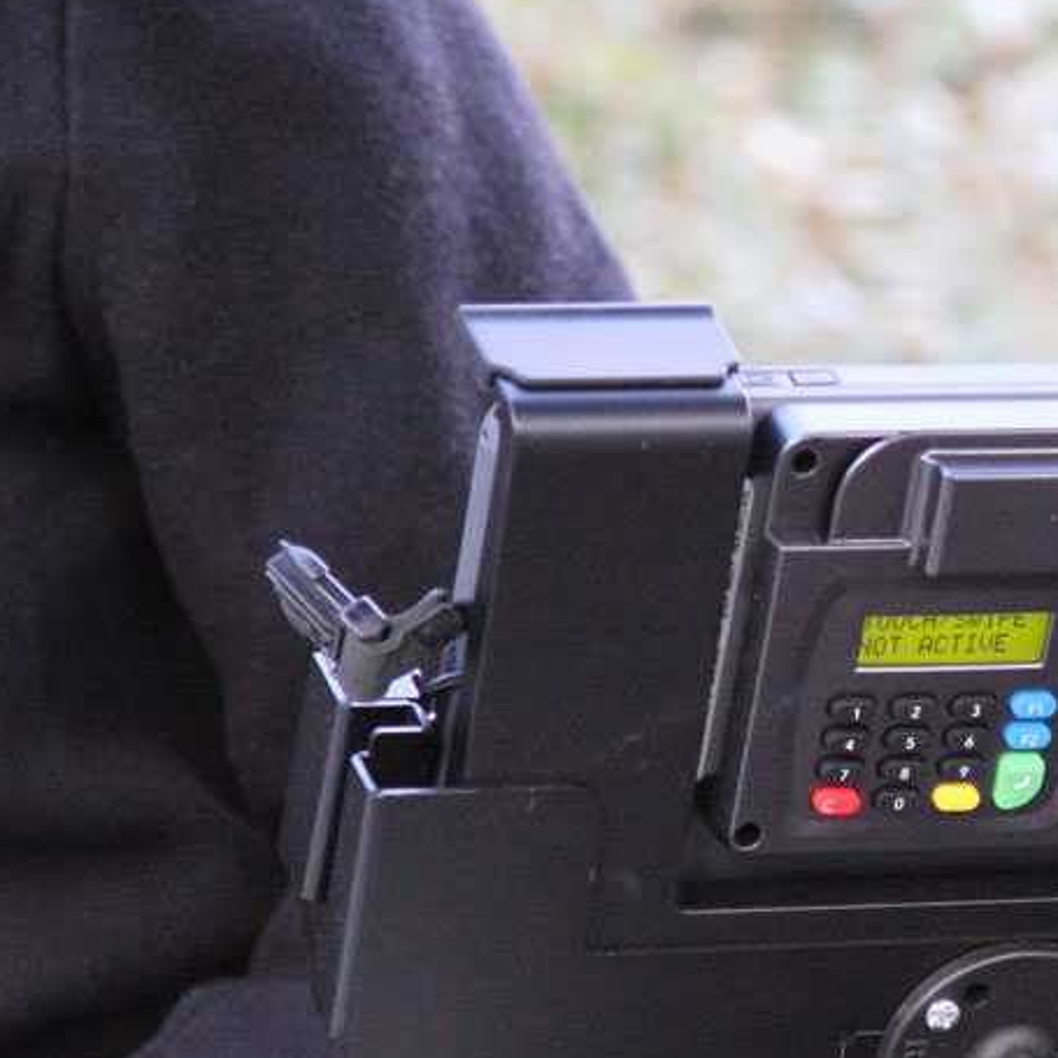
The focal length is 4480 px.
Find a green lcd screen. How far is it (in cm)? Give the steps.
Location: (954, 638)
Opposite edges: (861, 638), (1047, 638)
Size in the image = 1047 - 861 = 186 px
Real size ~ 4.3 cm
Depth = focal length * real size / size in the image = 4480 * 4.3 / 186 = 103.6 cm
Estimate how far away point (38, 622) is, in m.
1.259
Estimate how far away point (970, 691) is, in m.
1.034
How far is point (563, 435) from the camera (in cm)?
99.6
